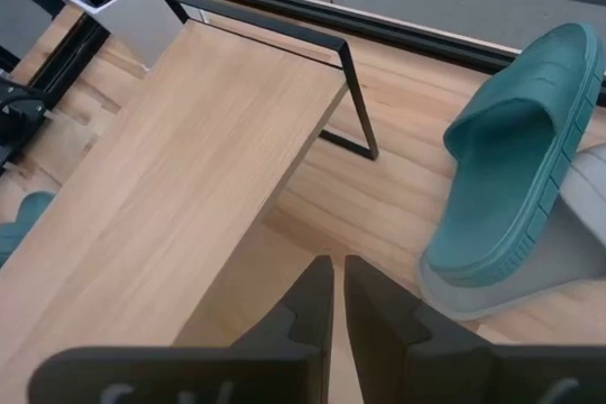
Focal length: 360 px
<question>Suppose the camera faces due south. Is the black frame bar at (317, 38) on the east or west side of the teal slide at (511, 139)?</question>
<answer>east</answer>
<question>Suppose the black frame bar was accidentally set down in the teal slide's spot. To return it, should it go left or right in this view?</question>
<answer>left</answer>
